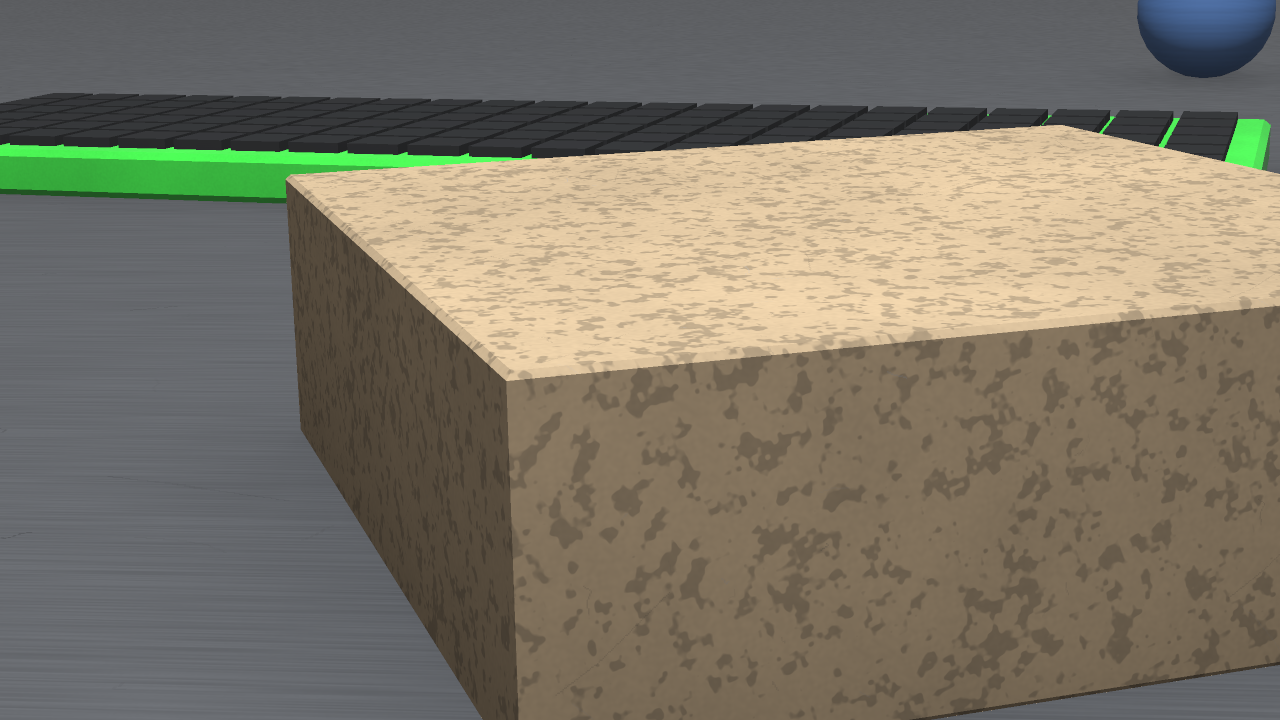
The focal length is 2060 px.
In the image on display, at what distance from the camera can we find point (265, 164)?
59.6 centimetres

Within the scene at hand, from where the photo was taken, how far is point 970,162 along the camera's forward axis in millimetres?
341

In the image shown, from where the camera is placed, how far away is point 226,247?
1.745 feet

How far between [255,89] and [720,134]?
370 millimetres

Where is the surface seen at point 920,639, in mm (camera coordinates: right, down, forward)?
(31, 31, 228)

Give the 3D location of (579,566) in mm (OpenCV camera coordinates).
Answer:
(-6, 21, 214)

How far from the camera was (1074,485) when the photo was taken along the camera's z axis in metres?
0.23

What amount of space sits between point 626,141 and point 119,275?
0.521 ft

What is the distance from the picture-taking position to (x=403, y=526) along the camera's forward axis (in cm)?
26.9

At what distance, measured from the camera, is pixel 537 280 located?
252 mm

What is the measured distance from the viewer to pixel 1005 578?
9.06 inches

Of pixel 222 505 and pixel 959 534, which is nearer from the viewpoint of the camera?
pixel 959 534

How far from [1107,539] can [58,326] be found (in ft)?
0.91

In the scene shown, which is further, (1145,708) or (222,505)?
(222,505)

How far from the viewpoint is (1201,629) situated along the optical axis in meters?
0.24

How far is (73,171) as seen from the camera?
0.62 metres

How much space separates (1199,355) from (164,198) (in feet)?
1.42

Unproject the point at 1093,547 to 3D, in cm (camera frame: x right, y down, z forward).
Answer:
(5.1, 2.1, 23.3)

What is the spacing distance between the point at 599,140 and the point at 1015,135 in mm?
235

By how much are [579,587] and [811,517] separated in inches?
1.04
